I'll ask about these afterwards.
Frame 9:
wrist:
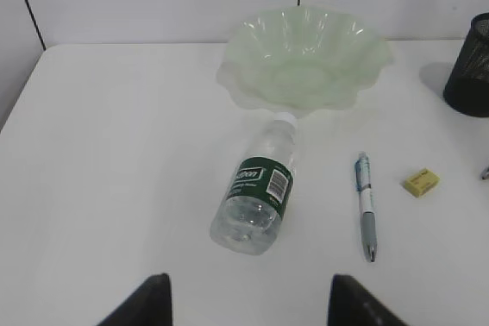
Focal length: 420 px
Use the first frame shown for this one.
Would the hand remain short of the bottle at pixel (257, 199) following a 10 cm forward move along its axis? Yes
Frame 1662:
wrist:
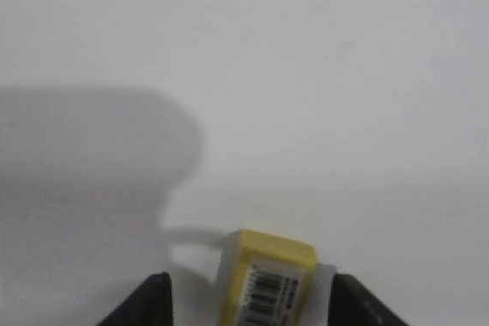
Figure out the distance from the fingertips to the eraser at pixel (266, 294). Around 1.1 cm
